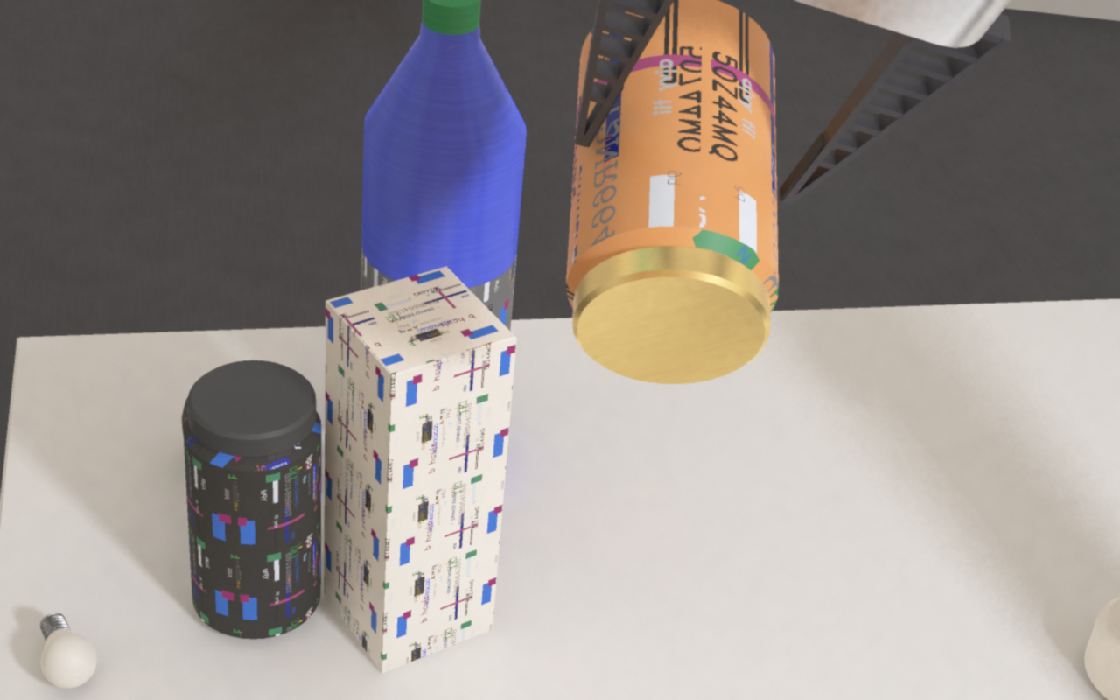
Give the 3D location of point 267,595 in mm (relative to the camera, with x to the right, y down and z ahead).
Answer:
(-155, 130, 968)

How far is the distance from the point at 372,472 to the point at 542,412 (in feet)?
0.891

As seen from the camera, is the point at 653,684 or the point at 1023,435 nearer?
the point at 653,684

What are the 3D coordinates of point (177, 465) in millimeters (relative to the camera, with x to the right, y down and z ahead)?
(-231, 69, 1102)

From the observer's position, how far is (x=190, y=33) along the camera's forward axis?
3.105 metres

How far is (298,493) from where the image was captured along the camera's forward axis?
939 mm

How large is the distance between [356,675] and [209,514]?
121mm

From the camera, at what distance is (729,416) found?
118.4 centimetres

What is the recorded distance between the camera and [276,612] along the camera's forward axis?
977 millimetres

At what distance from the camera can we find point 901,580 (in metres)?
1.073

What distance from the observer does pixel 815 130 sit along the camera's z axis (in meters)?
3.012

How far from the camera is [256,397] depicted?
0.930 meters

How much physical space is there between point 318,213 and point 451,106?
5.800 ft

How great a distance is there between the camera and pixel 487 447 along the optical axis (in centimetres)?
92.6

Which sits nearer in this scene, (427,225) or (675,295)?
(675,295)

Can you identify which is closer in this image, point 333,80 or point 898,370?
point 898,370

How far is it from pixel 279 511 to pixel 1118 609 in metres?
0.466
